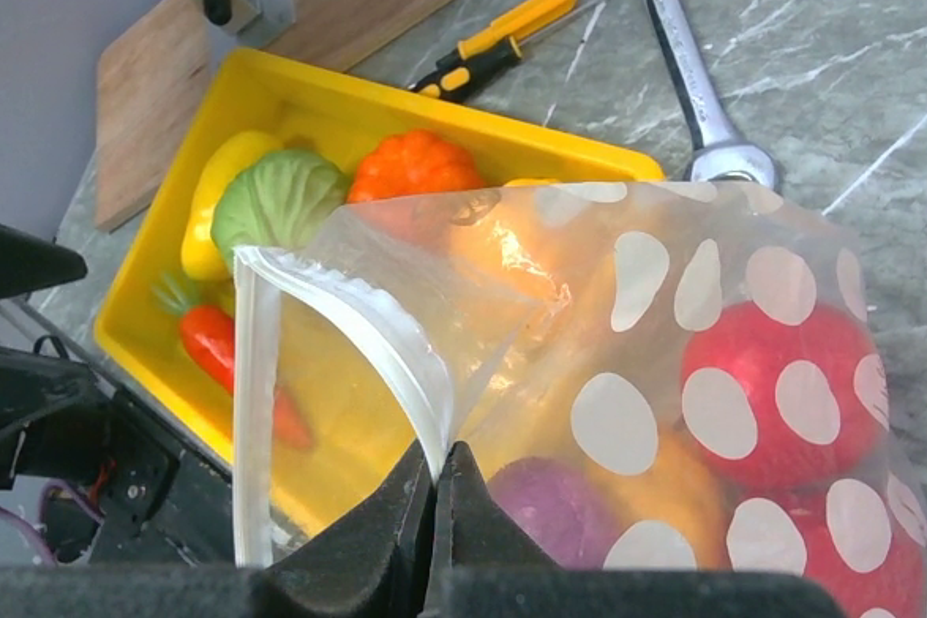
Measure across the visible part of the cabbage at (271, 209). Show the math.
Real span ≈ 8.7 cm
Edges: (224, 257), (322, 158)
Apparent span = sqrt((322 - 224)^2 + (257 - 158)^2) = 139 px
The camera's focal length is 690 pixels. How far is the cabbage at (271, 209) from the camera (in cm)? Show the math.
Distance from the camera = focal length * real span / apparent span = 690 * 8.7 / 139 = 43.2 cm
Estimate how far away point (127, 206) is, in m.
0.629
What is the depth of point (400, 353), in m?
0.128
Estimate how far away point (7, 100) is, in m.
0.682
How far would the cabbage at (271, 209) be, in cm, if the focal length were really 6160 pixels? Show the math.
Distance from the camera = focal length * real span / apparent span = 6160 * 8.7 / 139 = 385.6 cm
